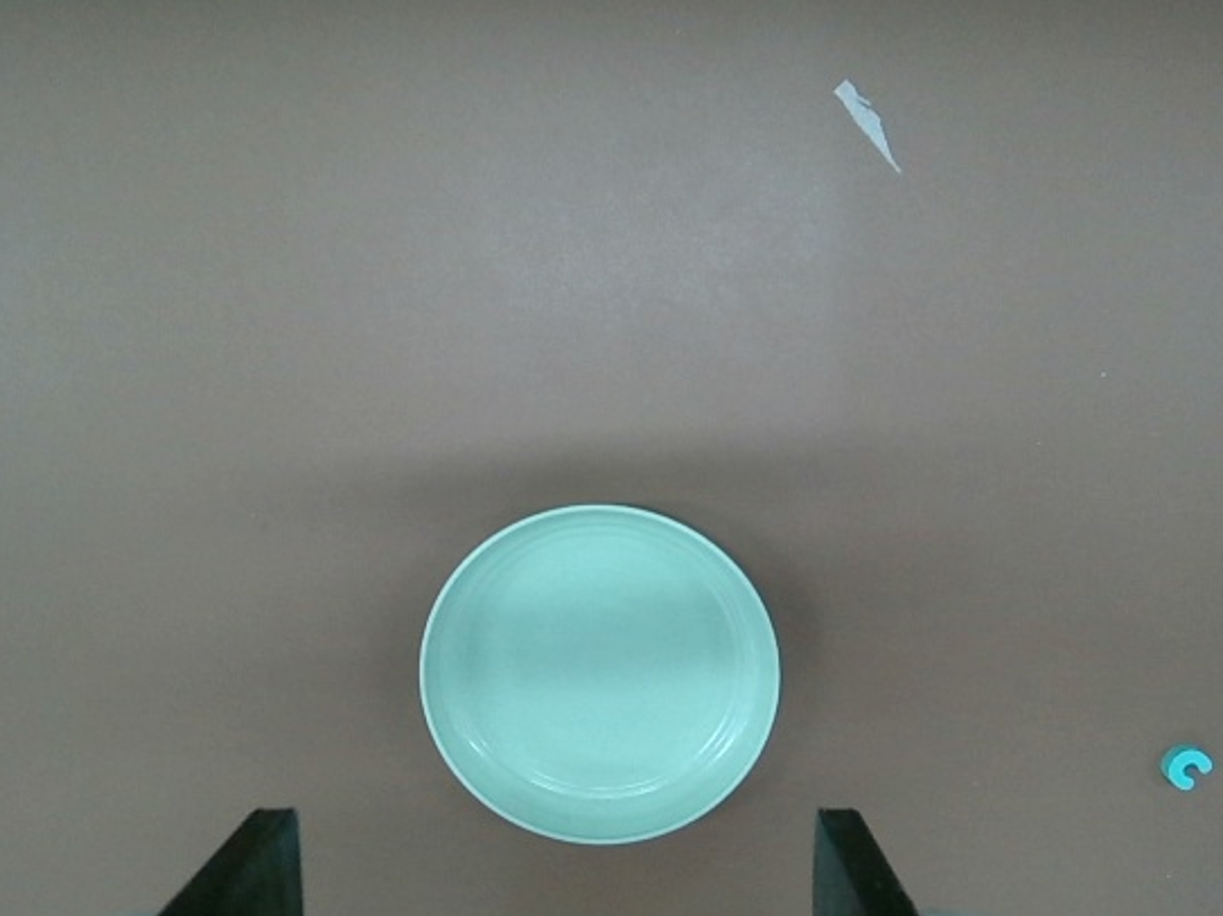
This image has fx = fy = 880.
The real width of the green plate near <599, 650> is roughly 19.5cm.
